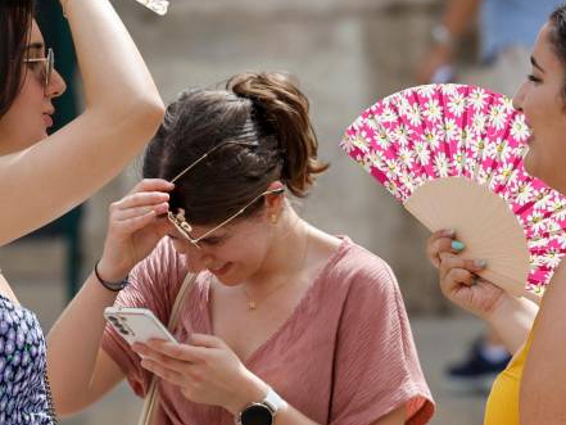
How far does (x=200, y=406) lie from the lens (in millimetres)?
6327

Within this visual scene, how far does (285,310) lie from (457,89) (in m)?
0.56

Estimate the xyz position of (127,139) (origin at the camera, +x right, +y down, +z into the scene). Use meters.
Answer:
(-0.25, -0.12, 5.19)

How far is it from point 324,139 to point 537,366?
397 inches

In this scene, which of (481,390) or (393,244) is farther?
(393,244)

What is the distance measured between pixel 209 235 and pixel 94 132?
3.53ft

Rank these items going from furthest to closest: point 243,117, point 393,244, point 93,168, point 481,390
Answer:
point 393,244 → point 481,390 → point 243,117 → point 93,168

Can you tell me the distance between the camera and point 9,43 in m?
5.47

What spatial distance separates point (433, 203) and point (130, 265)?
0.60 m

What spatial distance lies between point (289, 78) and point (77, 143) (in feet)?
4.91

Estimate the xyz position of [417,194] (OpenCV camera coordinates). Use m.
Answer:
(0.26, -0.03, 6.18)

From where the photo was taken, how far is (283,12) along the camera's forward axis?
600 inches

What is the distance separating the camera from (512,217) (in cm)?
605

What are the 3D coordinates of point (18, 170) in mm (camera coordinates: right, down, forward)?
(-422, -68, 5104)

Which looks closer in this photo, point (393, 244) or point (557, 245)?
point (557, 245)

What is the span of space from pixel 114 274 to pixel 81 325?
0.12m

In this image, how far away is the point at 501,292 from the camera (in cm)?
623

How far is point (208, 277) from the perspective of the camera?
669 centimetres

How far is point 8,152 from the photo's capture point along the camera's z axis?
18.2 feet

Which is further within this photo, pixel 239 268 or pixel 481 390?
pixel 481 390

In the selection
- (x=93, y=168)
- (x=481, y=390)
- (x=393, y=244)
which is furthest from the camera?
(x=393, y=244)

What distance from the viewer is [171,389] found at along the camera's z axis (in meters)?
6.42

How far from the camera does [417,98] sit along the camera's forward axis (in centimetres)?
633
